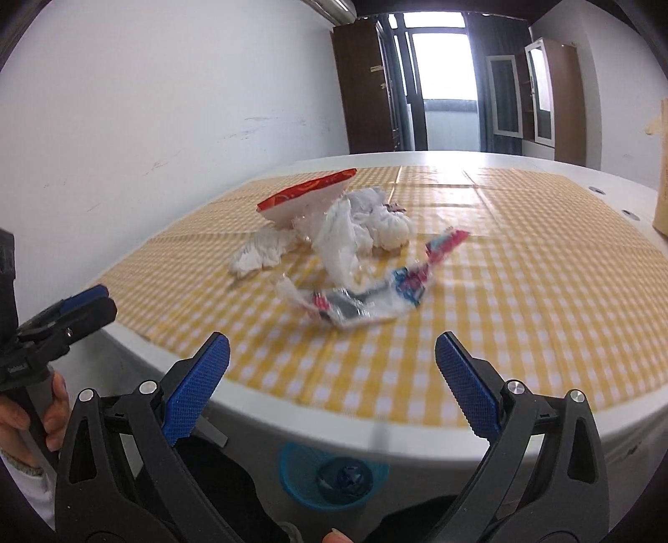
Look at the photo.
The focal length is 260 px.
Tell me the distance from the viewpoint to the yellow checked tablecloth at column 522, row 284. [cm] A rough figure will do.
The camera sees the yellow checked tablecloth at column 522, row 284 at a depth of 21 centimeters.

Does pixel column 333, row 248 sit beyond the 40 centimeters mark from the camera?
Nope

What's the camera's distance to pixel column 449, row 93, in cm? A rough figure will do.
In camera coordinates, pixel column 449, row 93 has a depth of 254 centimeters.

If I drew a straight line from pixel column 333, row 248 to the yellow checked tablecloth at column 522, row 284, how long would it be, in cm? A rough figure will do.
The vector from pixel column 333, row 248 to the yellow checked tablecloth at column 522, row 284 has a length of 20 centimeters.

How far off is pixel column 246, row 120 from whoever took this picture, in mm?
Relative to the camera, pixel column 246, row 120 sits at a depth of 1012 millimeters.

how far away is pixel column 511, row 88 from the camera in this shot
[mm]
From where the picture was taken, pixel column 511, row 88 is about 1834 millimeters away.

